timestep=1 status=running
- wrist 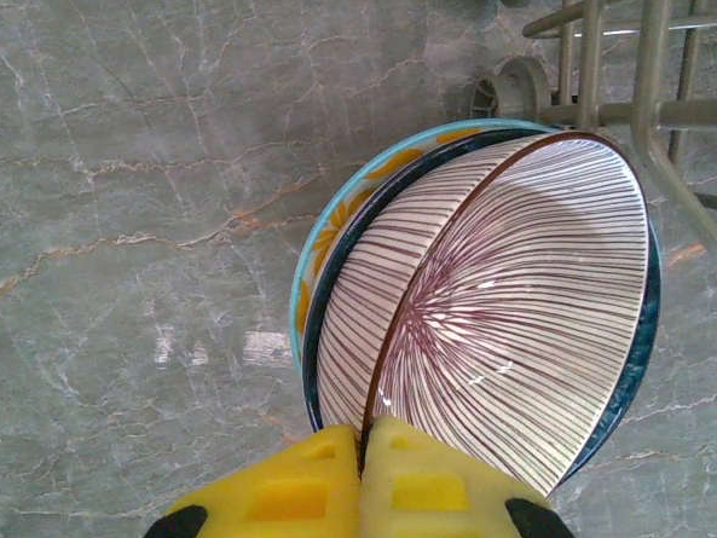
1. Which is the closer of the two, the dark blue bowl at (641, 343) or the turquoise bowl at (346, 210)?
the turquoise bowl
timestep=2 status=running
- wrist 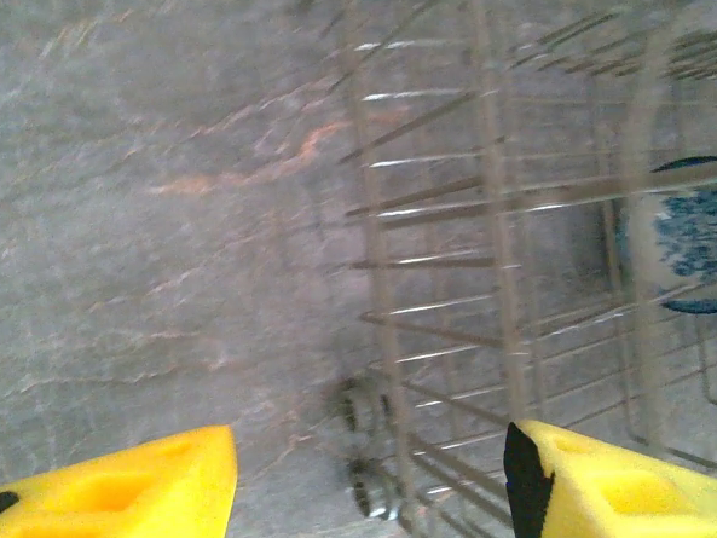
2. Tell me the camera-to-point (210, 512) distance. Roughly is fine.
0.08 m
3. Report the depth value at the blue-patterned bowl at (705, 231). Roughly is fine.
0.38 m
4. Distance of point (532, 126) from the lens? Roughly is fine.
0.38 m
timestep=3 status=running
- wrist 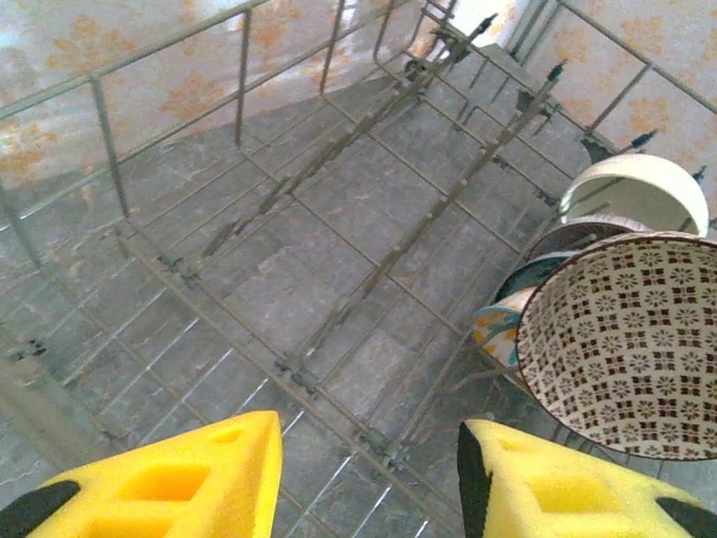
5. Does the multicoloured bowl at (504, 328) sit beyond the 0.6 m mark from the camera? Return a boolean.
false
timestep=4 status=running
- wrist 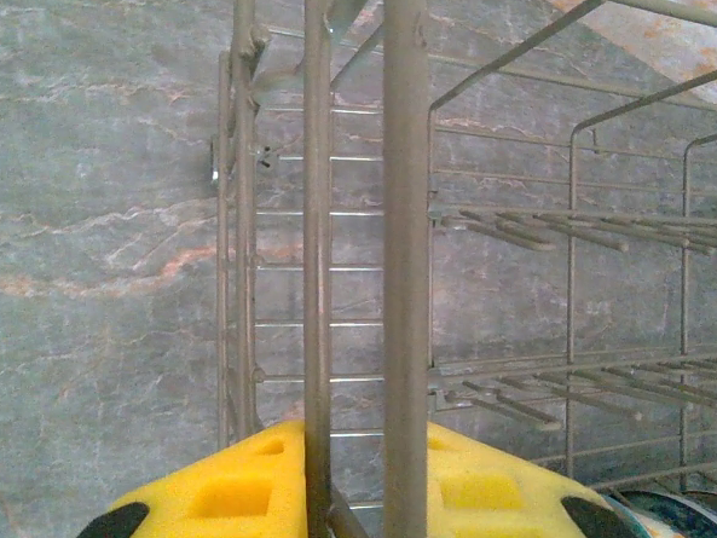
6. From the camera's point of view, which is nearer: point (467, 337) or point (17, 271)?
point (17, 271)
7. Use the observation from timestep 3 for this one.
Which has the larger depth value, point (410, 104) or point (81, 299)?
point (410, 104)
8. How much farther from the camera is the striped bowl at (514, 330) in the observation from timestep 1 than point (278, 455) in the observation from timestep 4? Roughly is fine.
0.08 m
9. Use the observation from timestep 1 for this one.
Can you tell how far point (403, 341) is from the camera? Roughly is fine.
0.15 m
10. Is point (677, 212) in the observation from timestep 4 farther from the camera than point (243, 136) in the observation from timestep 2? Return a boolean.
true
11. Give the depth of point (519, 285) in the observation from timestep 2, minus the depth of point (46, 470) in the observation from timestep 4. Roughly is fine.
0.13 m
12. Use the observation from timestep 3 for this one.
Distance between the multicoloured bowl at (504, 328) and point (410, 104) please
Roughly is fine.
0.32 m
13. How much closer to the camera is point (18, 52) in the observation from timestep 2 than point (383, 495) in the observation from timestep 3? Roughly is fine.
0.09 m
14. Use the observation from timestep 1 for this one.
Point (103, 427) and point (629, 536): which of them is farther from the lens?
point (629, 536)
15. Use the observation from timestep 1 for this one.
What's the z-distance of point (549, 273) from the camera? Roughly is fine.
0.15 m
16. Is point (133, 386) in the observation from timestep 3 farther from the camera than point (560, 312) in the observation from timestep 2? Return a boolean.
false
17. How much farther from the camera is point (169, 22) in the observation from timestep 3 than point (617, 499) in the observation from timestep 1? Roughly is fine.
0.10 m
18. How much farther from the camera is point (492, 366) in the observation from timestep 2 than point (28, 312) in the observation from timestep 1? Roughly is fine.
0.17 m
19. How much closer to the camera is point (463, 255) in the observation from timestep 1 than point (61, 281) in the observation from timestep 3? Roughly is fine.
0.19 m
